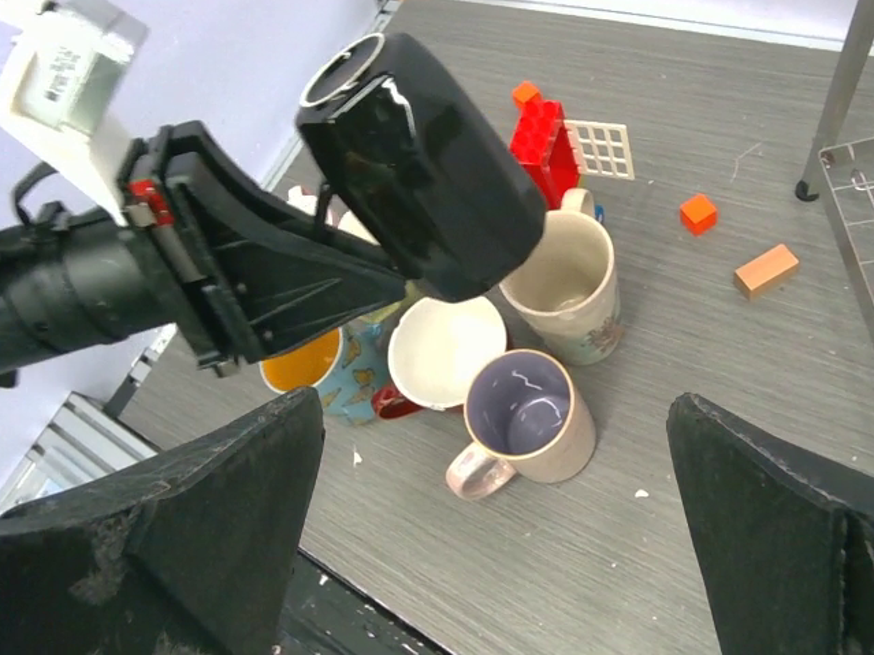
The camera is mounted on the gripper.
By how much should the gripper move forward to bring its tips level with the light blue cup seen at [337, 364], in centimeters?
The light blue cup seen at [337, 364]: 22.7 cm.

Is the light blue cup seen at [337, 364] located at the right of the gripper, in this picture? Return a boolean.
false

